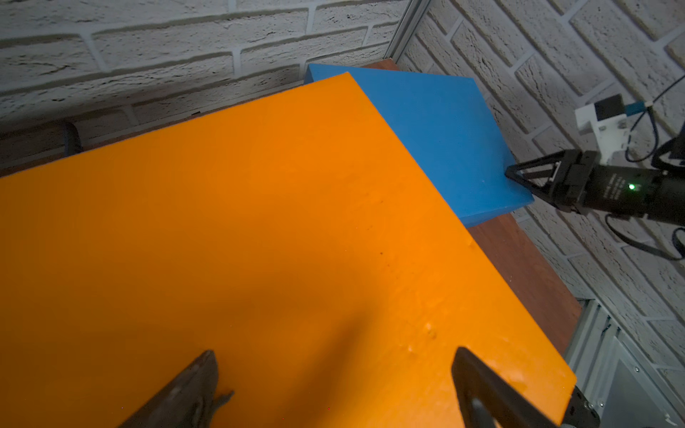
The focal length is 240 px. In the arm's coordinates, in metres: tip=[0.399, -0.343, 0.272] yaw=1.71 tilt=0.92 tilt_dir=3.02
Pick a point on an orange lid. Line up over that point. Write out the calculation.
Orange lid: pixel (260, 223)
Going straight down, the gripper lands at: (326, 351)
Error right in the picture ≈ -0.036 m
Error up in the picture ≈ 0.057 m
Picture right, in the arm's axes = (cos(yaw), sin(yaw)) = (cos(1.71), sin(1.71)) = (-0.139, 0.990)
Picture up, in the arm's axes = (-sin(yaw), cos(yaw)) = (-0.990, -0.139)
Move = error right * picture right + error up * picture up = -0.036 * (-0.139, 0.990) + 0.057 * (-0.990, -0.139) = (-0.051, -0.044) m
Target = tip + move = (0.399, -0.343) + (-0.051, -0.044) = (0.348, -0.387) m
Length of the move = sqrt((-0.051)^2 + (-0.044)^2) = 0.067 m
Already lined up (within 0.02 m)? 0.067 >= 0.02, so no
